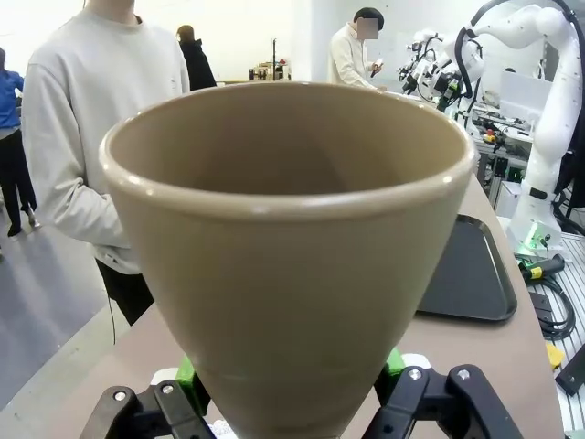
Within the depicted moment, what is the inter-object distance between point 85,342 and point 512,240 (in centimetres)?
191.1

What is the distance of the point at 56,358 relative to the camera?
4.177 ft

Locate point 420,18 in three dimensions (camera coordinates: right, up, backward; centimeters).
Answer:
(162.7, 263.0, -344.4)

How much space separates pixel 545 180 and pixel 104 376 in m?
1.10

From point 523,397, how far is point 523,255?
2.033 feet

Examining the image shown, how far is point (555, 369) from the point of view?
1.522 ft

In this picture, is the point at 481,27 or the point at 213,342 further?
the point at 481,27

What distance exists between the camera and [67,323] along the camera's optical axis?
4.819 feet

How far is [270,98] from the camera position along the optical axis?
9.9 cm

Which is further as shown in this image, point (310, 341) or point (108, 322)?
point (108, 322)

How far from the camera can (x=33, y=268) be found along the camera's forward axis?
71.59 inches

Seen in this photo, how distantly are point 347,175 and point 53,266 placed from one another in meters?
2.44

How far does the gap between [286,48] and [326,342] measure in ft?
13.64

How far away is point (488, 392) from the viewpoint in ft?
0.26

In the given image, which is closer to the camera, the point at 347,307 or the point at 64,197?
the point at 347,307

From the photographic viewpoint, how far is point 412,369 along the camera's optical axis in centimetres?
9.7

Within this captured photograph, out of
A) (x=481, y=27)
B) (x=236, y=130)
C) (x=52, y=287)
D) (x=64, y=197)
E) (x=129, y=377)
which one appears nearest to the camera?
(x=236, y=130)

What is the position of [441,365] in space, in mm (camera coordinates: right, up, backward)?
(189, -180, -370)

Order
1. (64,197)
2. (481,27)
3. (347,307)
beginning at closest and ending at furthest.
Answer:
1. (347,307)
2. (64,197)
3. (481,27)

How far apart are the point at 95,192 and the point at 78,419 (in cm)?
41.4

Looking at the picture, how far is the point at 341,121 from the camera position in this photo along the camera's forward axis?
9.9 cm

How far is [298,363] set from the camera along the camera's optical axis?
0.222 feet

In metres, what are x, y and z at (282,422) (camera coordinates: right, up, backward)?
(-0.003, -0.061, -0.090)
